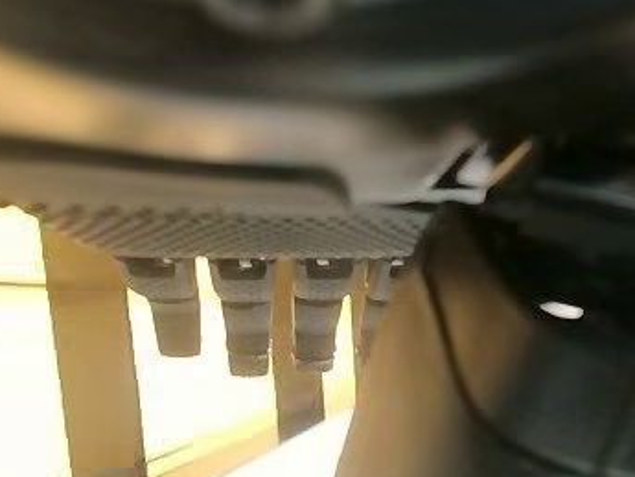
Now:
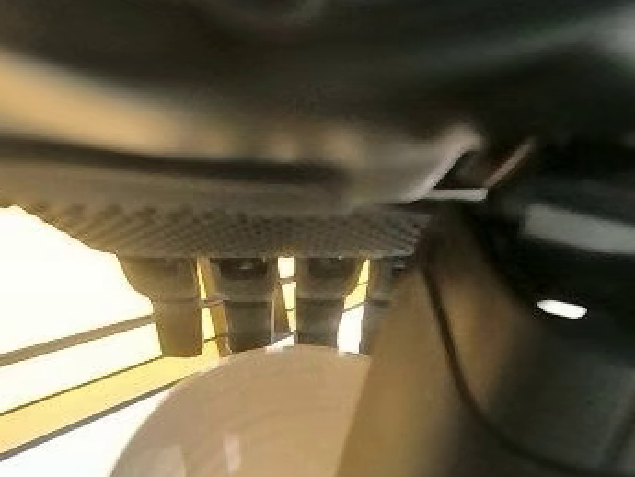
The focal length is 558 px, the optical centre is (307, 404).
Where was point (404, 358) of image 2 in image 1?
on the gripper
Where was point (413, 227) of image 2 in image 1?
on the gripper
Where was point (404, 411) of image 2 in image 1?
on the gripper
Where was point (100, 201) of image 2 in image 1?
on the gripper
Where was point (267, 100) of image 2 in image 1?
on the gripper
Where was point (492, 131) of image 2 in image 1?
on the gripper
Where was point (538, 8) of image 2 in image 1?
on the gripper
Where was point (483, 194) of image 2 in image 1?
on the gripper
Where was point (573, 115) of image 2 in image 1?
on the gripper
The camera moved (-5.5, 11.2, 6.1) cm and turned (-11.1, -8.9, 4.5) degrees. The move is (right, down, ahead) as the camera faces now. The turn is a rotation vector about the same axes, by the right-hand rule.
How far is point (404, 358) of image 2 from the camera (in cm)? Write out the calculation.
Same point in image 1: it moves with the camera, so can't triangulate
Depth ≈ 6.4 cm
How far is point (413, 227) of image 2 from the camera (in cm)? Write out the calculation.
Same point in image 1: it moves with the camera, so can't triangulate
Depth ≈ 6.8 cm
